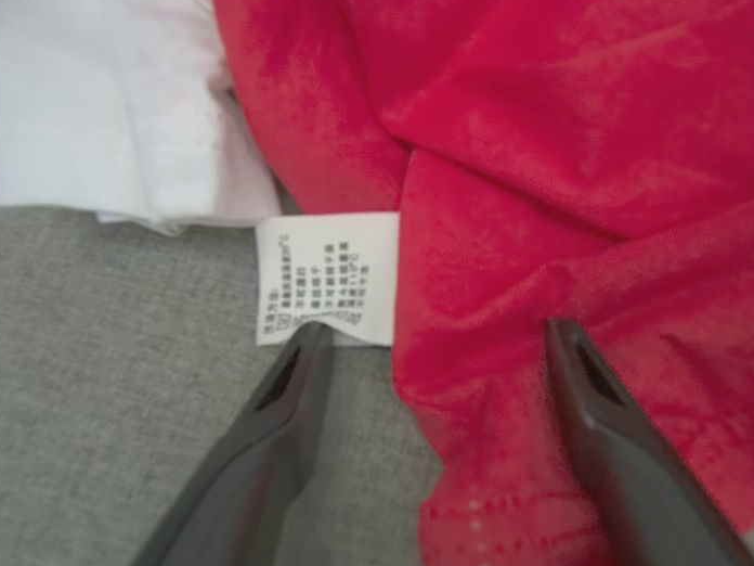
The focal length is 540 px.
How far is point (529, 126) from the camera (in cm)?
10.3
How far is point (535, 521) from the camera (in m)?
0.083
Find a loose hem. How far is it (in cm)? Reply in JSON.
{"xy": [506, 544], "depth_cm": 8.2}
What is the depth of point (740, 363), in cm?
9.3
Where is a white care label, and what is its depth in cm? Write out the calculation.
Position in the image: (327, 277)
Edge pixels: (326, 215), (326, 325)
Size in pixels = 325 − 215 = 110 px
Real size ≈ 2.2 cm
Depth = focal length × real size / size in pixels = 540 × 2.2 / 110 = 10.8 cm
